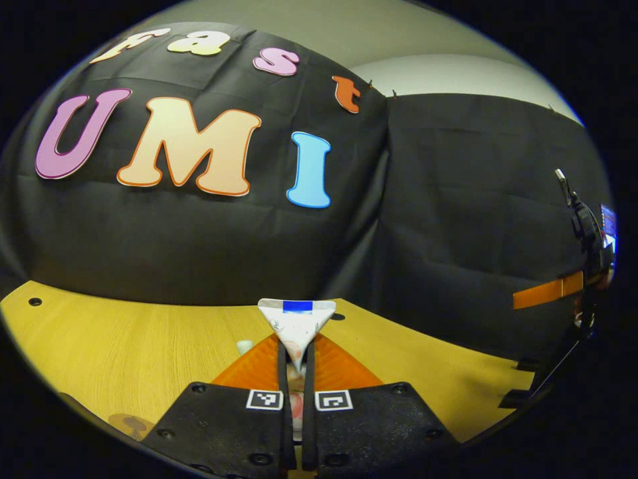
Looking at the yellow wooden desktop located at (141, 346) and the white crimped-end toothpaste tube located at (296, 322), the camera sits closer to the white crimped-end toothpaste tube.
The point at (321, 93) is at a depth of 71.2 centimeters.
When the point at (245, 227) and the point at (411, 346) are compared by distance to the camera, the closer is the point at (411, 346).
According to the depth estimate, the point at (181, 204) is 46.2 centimeters from the camera.
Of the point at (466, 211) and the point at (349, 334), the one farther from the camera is the point at (466, 211).
